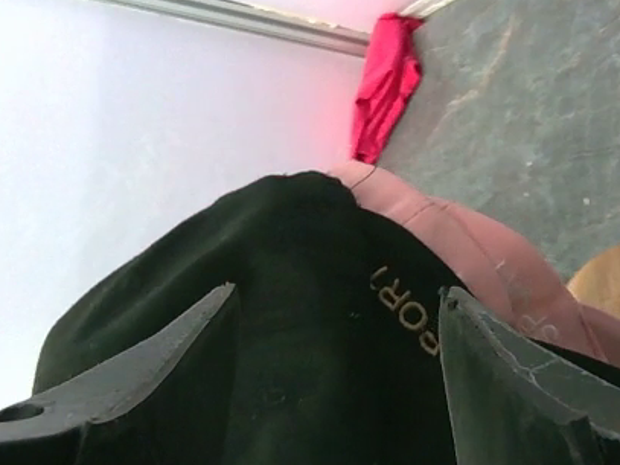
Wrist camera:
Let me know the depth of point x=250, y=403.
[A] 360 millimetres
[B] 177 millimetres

[B] 177 millimetres

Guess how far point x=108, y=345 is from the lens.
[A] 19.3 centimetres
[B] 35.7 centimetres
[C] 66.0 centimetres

[A] 19.3 centimetres

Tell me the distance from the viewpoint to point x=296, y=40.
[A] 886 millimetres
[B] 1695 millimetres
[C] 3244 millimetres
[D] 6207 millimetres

[A] 886 millimetres

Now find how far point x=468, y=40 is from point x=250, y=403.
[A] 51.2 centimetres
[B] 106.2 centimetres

[A] 51.2 centimetres

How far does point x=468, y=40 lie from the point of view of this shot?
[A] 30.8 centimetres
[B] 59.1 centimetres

[B] 59.1 centimetres

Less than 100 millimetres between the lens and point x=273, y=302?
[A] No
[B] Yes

[A] No

